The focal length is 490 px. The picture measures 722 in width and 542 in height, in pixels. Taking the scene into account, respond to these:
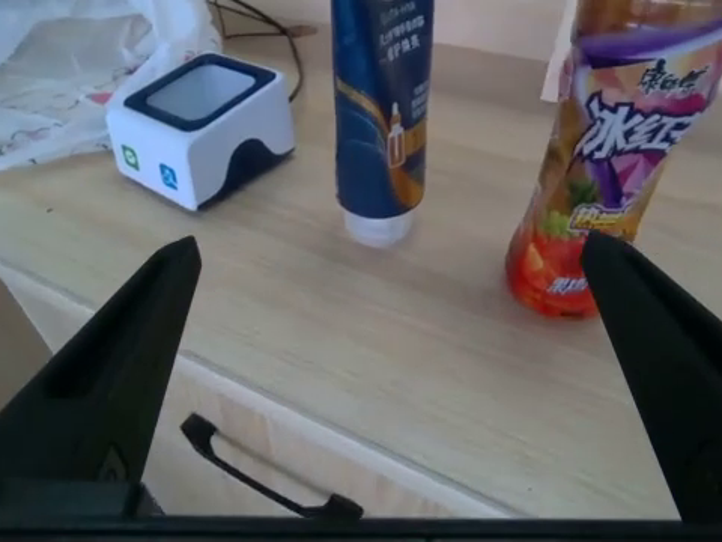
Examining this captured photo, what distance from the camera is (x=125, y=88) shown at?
0.443 metres

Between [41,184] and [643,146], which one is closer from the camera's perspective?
[643,146]

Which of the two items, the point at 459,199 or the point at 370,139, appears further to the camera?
the point at 459,199

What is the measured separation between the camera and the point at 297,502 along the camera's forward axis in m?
0.311

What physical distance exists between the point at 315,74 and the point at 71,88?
0.263 metres

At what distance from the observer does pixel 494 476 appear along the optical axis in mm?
220

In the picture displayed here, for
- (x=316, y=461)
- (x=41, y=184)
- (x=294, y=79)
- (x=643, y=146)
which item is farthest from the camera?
(x=294, y=79)

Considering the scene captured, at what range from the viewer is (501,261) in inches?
12.41

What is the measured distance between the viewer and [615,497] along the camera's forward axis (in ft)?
0.697

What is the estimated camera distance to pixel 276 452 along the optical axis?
0.934ft

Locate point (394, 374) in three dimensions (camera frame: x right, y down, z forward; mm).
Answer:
(18, 54, 260)

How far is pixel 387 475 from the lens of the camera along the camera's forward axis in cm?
23.2

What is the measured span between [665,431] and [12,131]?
1.779 ft

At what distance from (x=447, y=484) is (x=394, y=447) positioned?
0.093ft

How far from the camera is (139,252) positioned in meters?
0.334

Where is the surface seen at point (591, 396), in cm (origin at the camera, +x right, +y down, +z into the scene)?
(11.5, 6.3, 24.6)

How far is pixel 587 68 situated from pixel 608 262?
4.35 inches

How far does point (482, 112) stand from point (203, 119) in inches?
9.95

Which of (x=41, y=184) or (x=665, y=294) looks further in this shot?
(x=41, y=184)

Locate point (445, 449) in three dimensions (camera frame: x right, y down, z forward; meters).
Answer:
(0.040, 0.083, 0.230)

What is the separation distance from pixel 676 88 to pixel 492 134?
0.259 metres

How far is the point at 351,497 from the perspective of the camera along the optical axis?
267 mm

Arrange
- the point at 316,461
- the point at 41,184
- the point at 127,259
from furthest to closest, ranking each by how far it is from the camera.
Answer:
the point at 41,184
the point at 127,259
the point at 316,461
